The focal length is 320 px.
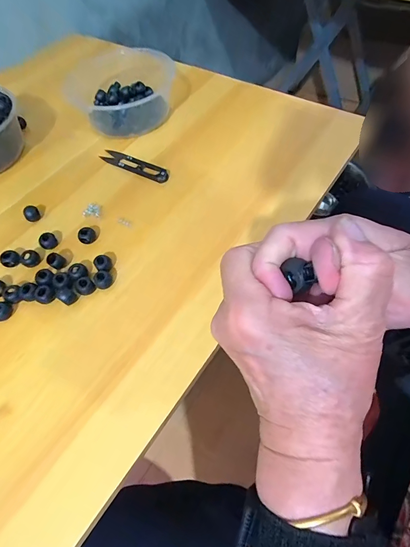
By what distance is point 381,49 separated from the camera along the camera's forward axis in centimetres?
95.8

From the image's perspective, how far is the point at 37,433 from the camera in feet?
0.809

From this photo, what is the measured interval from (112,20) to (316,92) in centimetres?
78.4

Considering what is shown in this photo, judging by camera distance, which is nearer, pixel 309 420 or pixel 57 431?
pixel 309 420

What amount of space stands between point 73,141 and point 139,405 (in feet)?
1.156

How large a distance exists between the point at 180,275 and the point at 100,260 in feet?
0.260

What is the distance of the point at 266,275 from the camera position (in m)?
0.150

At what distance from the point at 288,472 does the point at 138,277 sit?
216 mm

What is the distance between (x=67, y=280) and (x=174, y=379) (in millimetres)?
136

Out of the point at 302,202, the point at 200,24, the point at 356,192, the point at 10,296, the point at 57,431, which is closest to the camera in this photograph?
the point at 57,431

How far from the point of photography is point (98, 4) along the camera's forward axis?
59.8cm

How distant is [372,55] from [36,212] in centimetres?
110.1

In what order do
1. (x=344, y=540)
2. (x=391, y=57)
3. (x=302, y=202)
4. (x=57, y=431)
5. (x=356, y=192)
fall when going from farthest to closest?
(x=391, y=57) → (x=356, y=192) → (x=302, y=202) → (x=57, y=431) → (x=344, y=540)

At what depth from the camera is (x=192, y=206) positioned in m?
0.347

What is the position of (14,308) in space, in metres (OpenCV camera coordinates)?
(-0.179, 0.033, 0.298)

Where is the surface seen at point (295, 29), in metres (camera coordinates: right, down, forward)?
(0.299, -0.801, 1.040)

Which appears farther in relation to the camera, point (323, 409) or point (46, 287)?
point (46, 287)

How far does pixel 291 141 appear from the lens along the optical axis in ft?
1.290

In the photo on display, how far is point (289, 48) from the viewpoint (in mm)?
1122

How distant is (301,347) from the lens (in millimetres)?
135

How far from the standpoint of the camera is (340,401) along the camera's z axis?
13.4 cm

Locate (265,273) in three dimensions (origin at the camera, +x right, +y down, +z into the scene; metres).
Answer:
(0.029, 0.000, 0.150)

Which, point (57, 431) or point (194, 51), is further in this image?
point (194, 51)
